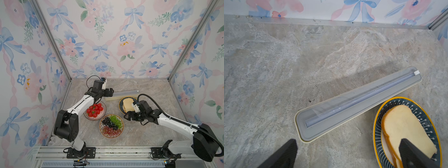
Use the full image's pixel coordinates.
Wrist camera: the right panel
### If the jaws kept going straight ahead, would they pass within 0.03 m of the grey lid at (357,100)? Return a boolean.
False

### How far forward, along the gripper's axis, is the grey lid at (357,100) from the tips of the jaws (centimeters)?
12.5 cm.

